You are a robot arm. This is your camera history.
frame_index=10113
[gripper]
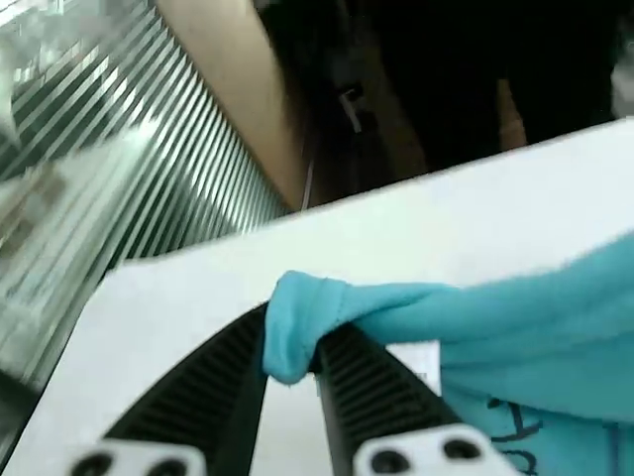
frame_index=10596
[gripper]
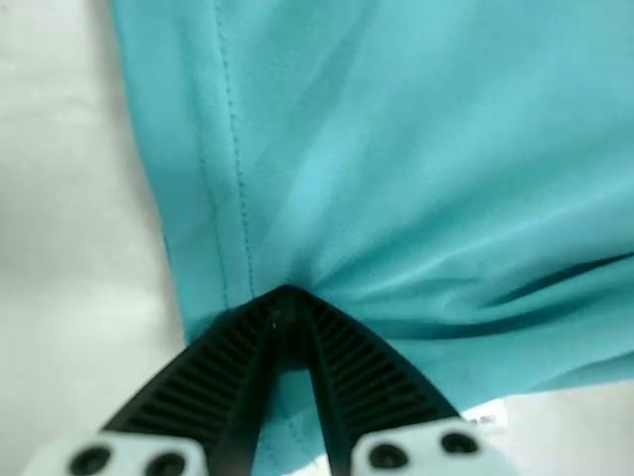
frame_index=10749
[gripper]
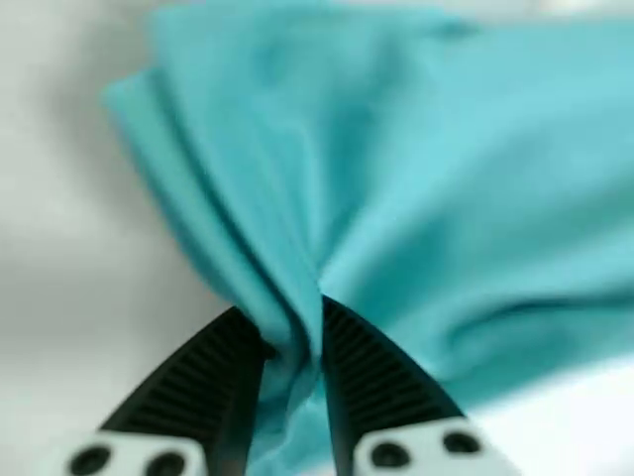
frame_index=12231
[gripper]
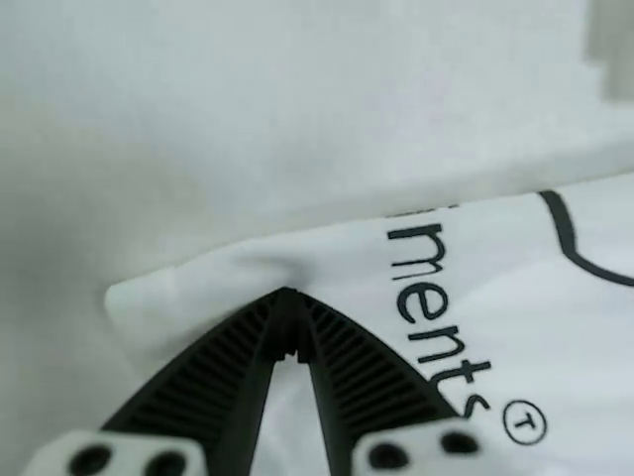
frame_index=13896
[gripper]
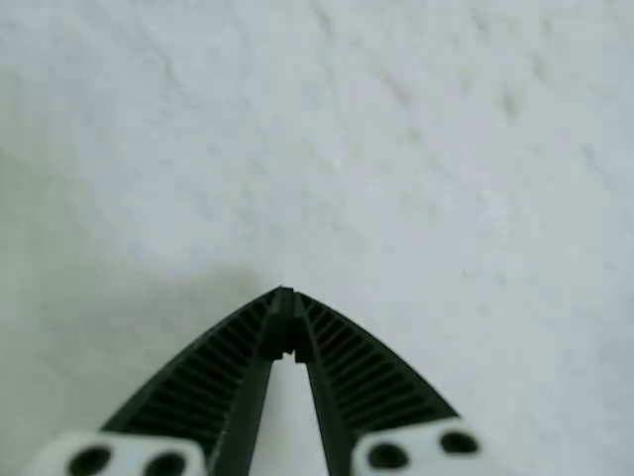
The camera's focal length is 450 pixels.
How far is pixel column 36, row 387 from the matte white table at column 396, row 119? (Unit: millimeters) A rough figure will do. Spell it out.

One hundred forty-two millimetres.

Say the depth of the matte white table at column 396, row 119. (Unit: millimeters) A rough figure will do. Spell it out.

One hundred forty-eight millimetres.

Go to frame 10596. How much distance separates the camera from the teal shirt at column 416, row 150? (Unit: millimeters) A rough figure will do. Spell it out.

One hundred twelve millimetres.

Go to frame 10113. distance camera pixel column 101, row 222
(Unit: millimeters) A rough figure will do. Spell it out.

Seven hundred fifty-four millimetres.

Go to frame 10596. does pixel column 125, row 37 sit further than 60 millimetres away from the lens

Yes.

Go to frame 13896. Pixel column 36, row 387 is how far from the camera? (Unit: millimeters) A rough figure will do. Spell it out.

One hundred thirty-nine millimetres.

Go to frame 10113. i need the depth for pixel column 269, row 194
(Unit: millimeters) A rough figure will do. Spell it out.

One thousand four hundred thirty-three millimetres.

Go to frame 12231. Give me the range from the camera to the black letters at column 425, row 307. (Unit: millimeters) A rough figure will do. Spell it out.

One hundred thirty-six millimetres.

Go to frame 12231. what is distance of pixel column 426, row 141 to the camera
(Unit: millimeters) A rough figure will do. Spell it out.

One hundred six millimetres.

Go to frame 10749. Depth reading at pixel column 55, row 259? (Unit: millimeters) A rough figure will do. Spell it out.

One hundred thirty-three millimetres.

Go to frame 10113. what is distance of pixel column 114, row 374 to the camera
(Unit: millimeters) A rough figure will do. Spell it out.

Four hundred ninety-eight millimetres.

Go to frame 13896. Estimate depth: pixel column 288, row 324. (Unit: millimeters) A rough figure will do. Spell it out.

One hundred eighteen millimetres.

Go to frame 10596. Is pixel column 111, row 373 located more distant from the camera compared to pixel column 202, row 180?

Yes.

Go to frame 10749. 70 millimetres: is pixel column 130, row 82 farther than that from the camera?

Yes.

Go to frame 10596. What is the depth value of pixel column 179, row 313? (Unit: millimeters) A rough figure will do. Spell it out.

One hundred twenty-two millimetres.

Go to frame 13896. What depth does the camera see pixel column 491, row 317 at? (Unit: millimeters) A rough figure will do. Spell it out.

One hundred thirty-eight millimetres.

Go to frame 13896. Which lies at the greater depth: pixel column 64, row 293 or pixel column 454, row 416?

Pixel column 64, row 293.

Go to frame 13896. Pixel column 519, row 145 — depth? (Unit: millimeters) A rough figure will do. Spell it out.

One hundred forty-six millimetres.

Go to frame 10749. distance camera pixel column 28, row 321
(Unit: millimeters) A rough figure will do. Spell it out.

One hundred forty-seven millimetres.

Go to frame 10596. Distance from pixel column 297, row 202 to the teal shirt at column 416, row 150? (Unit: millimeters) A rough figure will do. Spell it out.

Thirty-three millimetres.

